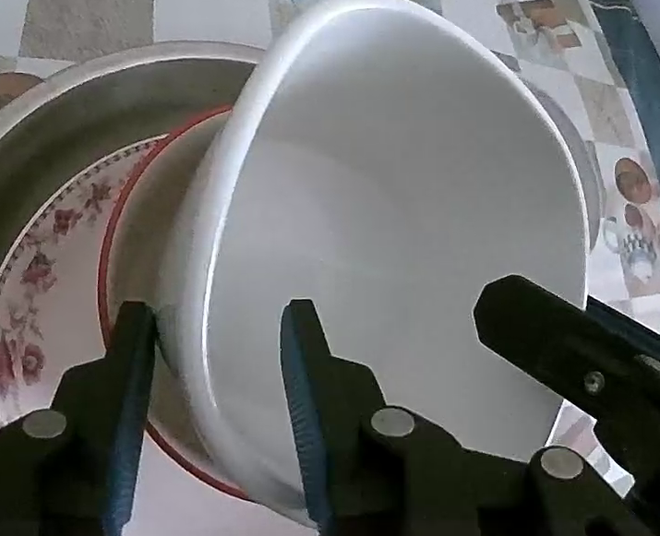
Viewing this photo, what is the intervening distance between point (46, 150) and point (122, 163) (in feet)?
0.086

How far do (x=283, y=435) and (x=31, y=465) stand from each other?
0.084 m

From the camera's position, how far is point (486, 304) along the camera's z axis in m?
0.138

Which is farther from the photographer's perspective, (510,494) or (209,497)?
(209,497)

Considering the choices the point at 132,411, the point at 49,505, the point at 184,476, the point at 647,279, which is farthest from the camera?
the point at 647,279

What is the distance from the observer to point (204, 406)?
8.5 cm

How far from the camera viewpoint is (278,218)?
154mm

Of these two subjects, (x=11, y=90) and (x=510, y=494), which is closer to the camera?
(x=510, y=494)

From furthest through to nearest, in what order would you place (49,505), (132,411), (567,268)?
(567,268) > (132,411) > (49,505)

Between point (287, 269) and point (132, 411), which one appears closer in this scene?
point (132, 411)

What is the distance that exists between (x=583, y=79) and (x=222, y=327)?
1.360ft

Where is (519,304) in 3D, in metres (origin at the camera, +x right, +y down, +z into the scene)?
(0.046, 0.010, 0.132)

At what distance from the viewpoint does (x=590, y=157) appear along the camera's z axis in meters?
0.402

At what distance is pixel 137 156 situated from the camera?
180 millimetres

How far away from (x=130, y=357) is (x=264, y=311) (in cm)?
5.8

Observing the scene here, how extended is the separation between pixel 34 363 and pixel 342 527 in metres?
0.132

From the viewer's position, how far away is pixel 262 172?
0.150m

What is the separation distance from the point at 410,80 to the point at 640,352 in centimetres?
8.5

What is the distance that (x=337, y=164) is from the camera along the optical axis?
0.157m

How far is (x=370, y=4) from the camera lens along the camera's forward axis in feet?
0.348

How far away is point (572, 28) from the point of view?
451 mm

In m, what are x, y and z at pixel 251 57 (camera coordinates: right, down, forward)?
(-0.030, -0.082, 0.210)

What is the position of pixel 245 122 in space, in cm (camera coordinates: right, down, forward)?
(-1.4, -2.4, 8.9)
